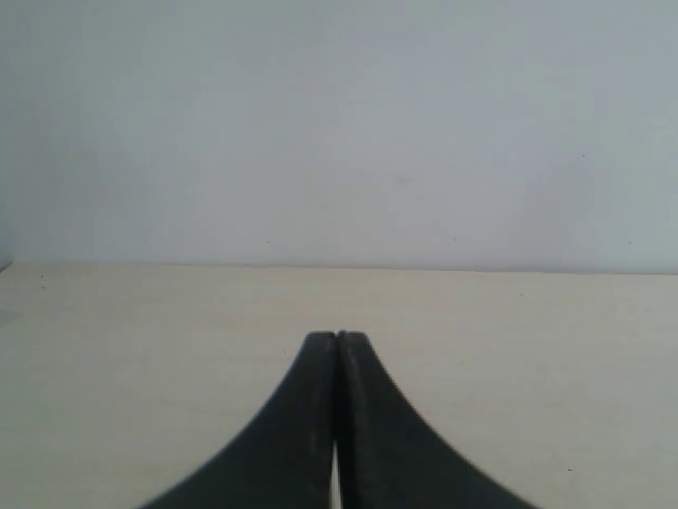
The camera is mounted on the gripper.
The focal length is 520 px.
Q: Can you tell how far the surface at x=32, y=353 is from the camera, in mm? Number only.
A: 503
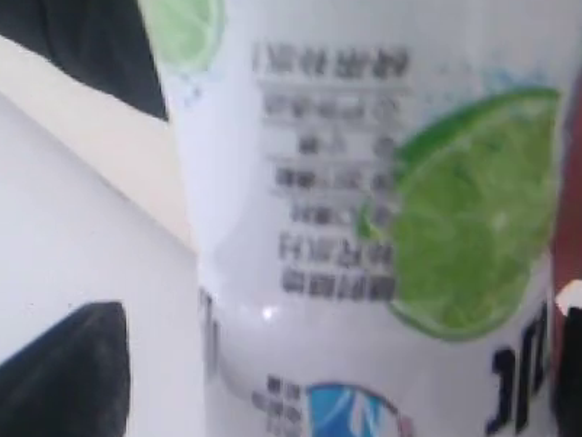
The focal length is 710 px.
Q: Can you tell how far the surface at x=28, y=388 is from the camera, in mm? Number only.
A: 91
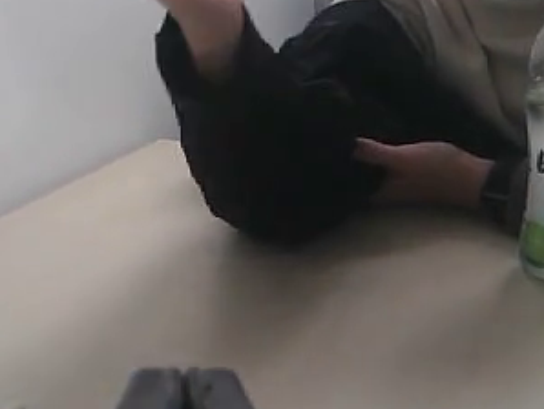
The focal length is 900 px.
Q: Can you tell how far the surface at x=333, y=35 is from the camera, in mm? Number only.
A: 865
